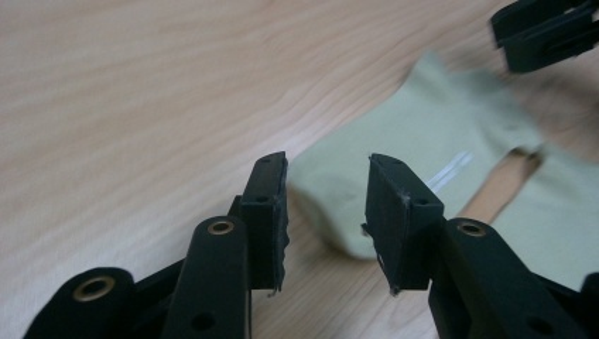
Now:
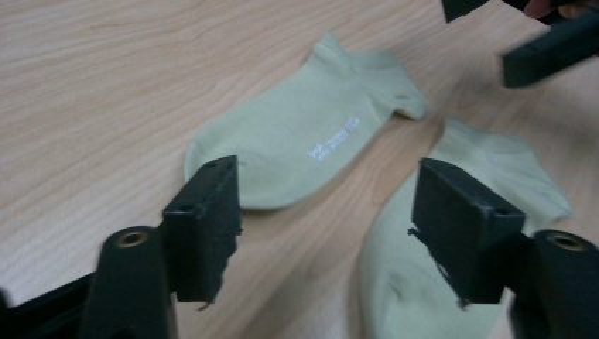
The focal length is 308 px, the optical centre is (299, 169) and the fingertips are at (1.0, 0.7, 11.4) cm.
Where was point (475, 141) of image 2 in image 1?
[584, 173]
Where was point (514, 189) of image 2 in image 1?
out of view
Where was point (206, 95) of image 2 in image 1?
[276, 105]
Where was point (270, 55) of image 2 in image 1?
[343, 64]
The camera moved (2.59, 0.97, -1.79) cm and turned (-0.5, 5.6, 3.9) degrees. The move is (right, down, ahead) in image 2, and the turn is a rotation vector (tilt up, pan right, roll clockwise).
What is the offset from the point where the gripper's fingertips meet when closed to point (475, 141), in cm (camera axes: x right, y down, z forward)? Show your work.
Same point in image 1: (584, 173)
Lens distortion: small
With the camera's turn undone = (584, 173) rotated by (0.5, -5.6, -3.9) degrees = (532, 153)
Disparity in x = 532 - 475 = 57 px
Pixels from centre = 532 - 299 = 233 px
Depth = (focal length · move right - pixels from centre · move ahead) / disparity = (308 · 2.59 - 233 · (-1.79)) / 57 = (797.72 - (-417.07)) / 57 = 1214.79 / 57 = 21.3 cm
Right of the camera = (x - centre x) · depth / focal length = (475 - 299) · 21.3 / 308 = 12.2 cm
Down from the camera = (y - centre y) · depth / focal length = (141 - 169) · 21.3 / 308 = -1.9 cm
Offset = (right, down, depth) - fingertips = (12.2, -1.9, 21.3) - (1.0, 0.7, 11.4) = (11.2, -2.6, 9.9) cm
Between the fingers? no
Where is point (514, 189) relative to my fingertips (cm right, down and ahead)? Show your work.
Same point in image 1: out of view, so can't triangulate
Depth ≈ 19.5 cm
Right of the camera ≈ 13.8 cm
Down from the camera ≈ 1.3 cm
Offset = (right, down, depth) - fingertips = (13.8, 1.3, 19.5) - (1.0, 0.7, 11.4) = (12.8, 0.6, 8.1) cm
Between the fingers? no
